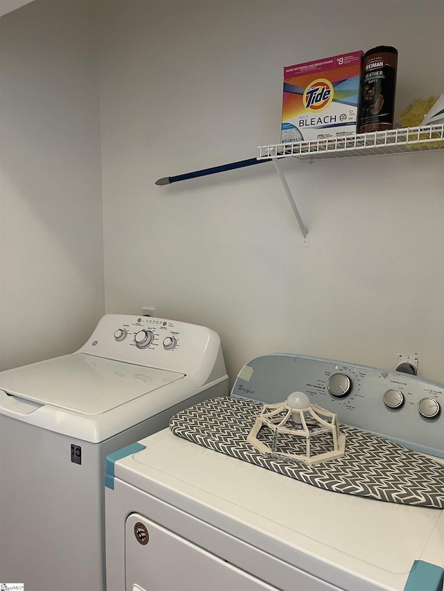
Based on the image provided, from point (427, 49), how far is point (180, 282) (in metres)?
1.16

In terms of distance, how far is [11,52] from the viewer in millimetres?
1718

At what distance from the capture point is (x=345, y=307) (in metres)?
1.52

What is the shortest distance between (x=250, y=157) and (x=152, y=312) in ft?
2.56

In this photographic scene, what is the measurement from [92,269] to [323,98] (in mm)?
1310

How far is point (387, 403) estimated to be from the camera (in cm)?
124

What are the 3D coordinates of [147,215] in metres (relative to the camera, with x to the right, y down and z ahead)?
(-0.32, -0.35, 2.01)

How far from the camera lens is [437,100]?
1.19m

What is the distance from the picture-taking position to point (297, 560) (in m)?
0.81

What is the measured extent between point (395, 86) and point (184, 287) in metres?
1.05

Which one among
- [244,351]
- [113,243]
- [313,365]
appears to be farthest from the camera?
[113,243]

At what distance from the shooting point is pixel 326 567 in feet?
2.56

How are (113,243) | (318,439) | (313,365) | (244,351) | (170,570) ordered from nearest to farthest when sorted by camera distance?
1. (170,570)
2. (318,439)
3. (313,365)
4. (244,351)
5. (113,243)

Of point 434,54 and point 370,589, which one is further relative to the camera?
point 434,54

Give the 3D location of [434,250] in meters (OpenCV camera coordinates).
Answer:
(0.61, -0.13, 1.34)

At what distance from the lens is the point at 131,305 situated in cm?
211

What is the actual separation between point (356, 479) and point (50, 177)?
1604 millimetres

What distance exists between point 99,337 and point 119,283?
0.35 m

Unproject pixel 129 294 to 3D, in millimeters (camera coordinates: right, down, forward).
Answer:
(-420, -6, 2113)

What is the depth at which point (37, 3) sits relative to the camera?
1.80 m

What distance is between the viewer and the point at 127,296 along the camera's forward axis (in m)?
2.12

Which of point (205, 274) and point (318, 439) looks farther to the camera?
point (205, 274)

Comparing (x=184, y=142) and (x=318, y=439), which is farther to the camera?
(x=184, y=142)
